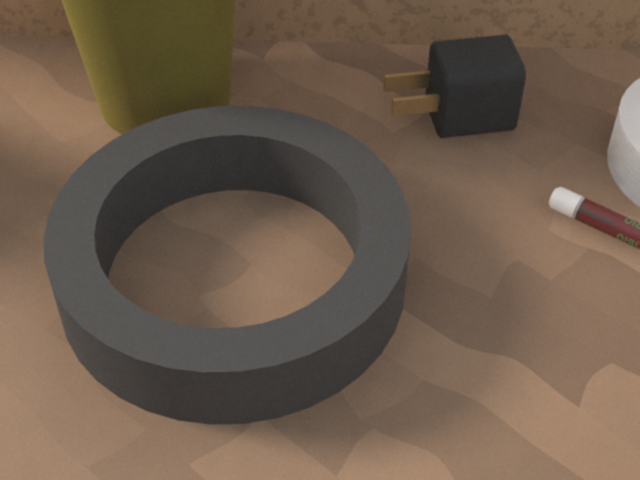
Question: Camera-to-plug near (x=465, y=86) range?
Answer: 33.9 cm

Question: Judge whether pixel (x=112, y=1) lies more than 16 cm away from the camera. (yes/no)
Answer: yes

Question: Of the two, pixel (x=339, y=257) and pixel (x=103, y=349), which one is farther back?
Answer: pixel (x=339, y=257)

